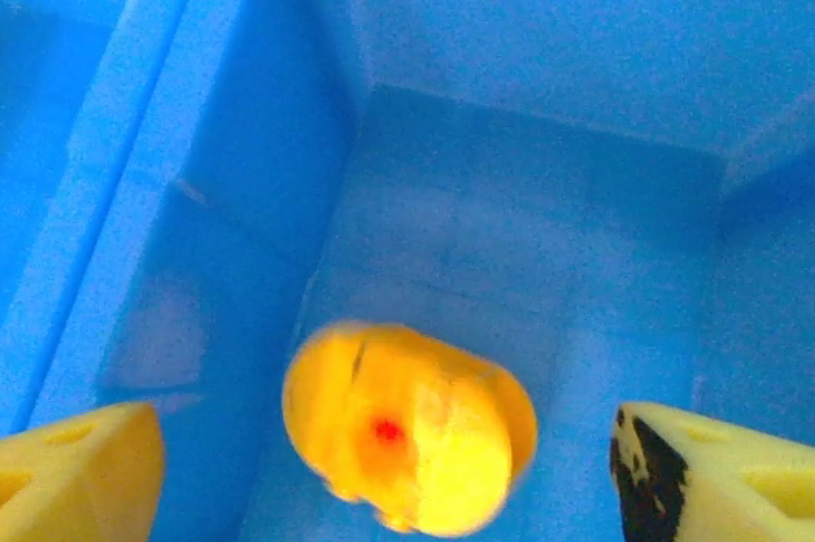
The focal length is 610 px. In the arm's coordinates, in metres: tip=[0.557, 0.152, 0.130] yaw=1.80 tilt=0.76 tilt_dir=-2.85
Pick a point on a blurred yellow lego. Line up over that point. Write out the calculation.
Blurred yellow lego: at (406, 431)
Where the gripper would land: (399, 419)
Gap right in the image ≈ 0.002 m
Gap up in the image ≈ -0.003 m
Image right, in the arm's axes = (cos(yaw), sin(yaw)) = (cos(1.80), sin(1.80)) = (-0.227, 0.974)
Image up, in the arm's axes = (-sin(yaw), cos(yaw)) = (-0.974, -0.227)
Move = gap right · image right + gap up · image up = 0.002 · (-0.227, 0.974) + (-0.003) · (-0.974, -0.227) = (0.002, 0.003) m
Target = tip + move = (0.557, 0.152) + (0.002, 0.003) = (0.559, 0.155) m
Length of the move = √(0.002² + 0.003²) = 0.004 m
Lined up to begin with (within 0.02 m)? 0.004 < 0.02, so yes
